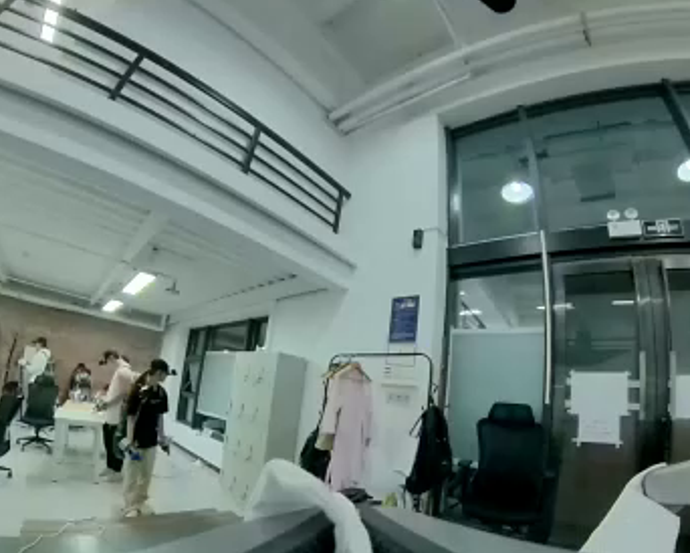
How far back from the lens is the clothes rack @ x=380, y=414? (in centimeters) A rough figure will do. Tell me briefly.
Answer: About 272 cm.
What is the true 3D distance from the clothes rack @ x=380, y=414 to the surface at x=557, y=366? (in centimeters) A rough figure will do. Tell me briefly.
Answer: About 169 cm apart.
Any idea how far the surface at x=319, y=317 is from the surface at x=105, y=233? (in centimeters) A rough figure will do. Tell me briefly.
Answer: Somewhere around 273 cm.
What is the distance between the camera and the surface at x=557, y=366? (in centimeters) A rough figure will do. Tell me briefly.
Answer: Roughly 222 cm from the viewpoint.
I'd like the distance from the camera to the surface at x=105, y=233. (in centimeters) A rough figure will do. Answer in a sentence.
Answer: The camera is 308 cm from the surface at x=105, y=233.
